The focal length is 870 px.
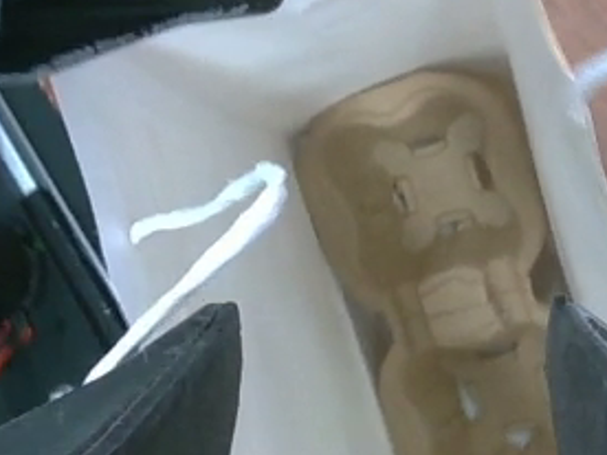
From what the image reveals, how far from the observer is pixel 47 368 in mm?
522

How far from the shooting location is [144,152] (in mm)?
258

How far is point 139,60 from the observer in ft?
0.853

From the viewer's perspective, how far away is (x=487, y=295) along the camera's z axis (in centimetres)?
38.5

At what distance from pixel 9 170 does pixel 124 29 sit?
37.5 cm

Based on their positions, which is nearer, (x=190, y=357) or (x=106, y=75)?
(x=190, y=357)

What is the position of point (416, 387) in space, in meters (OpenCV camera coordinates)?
(0.055, 0.077, 0.416)

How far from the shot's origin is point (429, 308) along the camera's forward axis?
39.7 centimetres

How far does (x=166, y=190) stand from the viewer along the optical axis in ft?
0.867

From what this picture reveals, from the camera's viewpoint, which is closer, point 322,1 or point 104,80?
point 104,80

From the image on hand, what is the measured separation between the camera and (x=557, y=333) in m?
0.136

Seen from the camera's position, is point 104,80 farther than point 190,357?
Yes

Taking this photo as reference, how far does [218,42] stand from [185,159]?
0.129 ft

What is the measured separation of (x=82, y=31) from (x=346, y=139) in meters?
0.225

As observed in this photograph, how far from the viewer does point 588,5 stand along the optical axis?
1.454 feet

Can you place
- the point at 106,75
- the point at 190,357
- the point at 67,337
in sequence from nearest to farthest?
the point at 190,357 < the point at 106,75 < the point at 67,337

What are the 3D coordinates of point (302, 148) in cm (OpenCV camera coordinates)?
(0.0, -3.7, 40.5)

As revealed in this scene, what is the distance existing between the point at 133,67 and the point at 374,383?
0.217 meters

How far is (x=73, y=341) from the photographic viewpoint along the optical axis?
517 mm

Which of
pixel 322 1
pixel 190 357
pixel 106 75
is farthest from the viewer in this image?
pixel 322 1

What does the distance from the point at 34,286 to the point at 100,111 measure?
1.002 ft

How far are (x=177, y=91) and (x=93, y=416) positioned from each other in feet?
0.652

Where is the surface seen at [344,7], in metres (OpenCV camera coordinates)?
(0.013, -0.071, 0.277)
